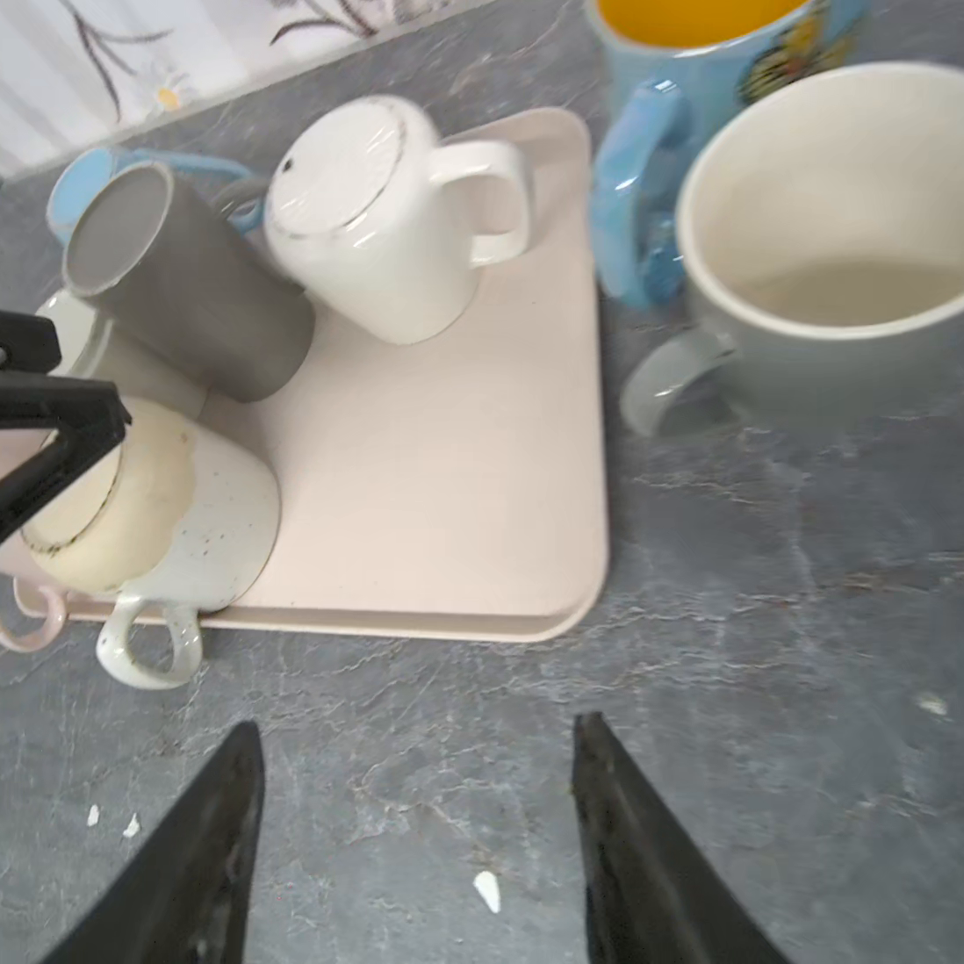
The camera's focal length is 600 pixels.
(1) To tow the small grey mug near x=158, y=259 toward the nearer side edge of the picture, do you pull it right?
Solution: no
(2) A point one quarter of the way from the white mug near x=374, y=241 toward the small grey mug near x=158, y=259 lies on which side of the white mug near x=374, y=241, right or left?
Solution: left
